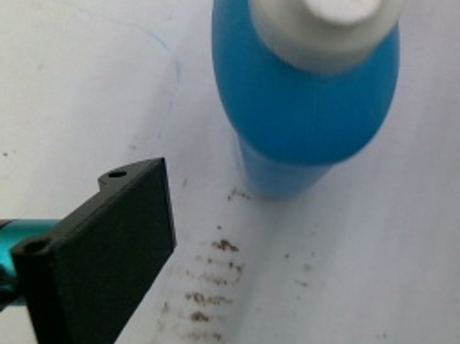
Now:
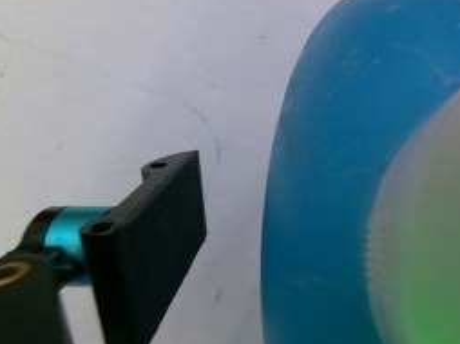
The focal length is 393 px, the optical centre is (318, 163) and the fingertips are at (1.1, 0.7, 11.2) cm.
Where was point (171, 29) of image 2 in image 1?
out of view
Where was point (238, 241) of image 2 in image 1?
[198, 140]
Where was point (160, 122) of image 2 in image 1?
[126, 47]
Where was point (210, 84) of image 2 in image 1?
[168, 15]
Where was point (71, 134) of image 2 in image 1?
[50, 58]
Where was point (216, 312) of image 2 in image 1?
[184, 195]
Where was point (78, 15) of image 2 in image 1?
out of view
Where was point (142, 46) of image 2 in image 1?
out of view
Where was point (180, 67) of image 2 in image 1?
[140, 1]
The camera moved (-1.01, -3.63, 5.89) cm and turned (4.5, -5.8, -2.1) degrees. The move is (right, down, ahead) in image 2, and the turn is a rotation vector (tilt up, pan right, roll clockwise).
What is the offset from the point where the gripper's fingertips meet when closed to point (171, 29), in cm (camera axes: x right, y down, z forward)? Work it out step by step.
Match in image 1: out of view, so can't triangulate
Depth ~ 21.9 cm
Right of the camera = (x - centre x) * depth / focal length = (171 - 318) * 21.9 / 393 = -8.2 cm
Down from the camera = (y - centre y) * depth / focal length = (29 - 163) * 21.9 / 393 = -7.5 cm
From the fingertips = (right, down, depth) - fingertips = (-8.2, -7.5, 21.9) - (1.1, 0.7, 11.2) = (-9.3, -8.2, 10.7) cm
If I closed now, would that point be between the fingertips? no
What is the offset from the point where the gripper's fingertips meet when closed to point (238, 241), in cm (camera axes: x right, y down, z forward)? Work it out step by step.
Match in image 1: (198, 140)
Lens distortion: small
With the camera's turn undone = (198, 140) rotated by (-4.5, 5.8, 2.1) degrees = (241, 168)
Shift in y = 168 - 241 = -73 px
Pixels from centre = 168 - 163 = 5 px
Depth = (focal length * move down - pixels from centre * move ahead) / shift = (393 * (-3.63) - 5 * 5.89) / (-73) = (-1426.59 - 29.45) / (-73) = -1456.04 / (-73) = 19.9 cm
Right of the camera = (x - centre x) * depth / focal length = (238 - 318) * 19.9 / 393 = -4.1 cm
Down from the camera = (y - centre y) * depth / focal length = (241 - 163) * 19.9 / 393 = 3.9 cm
From the fingertips = (right, down, depth) - fingertips = (-4.1, 3.9, 19.9) - (1.1, 0.7, 11.2) = (-5.2, 3.2, 8.7) cm
If I closed now, would that point be between the fingertips? no
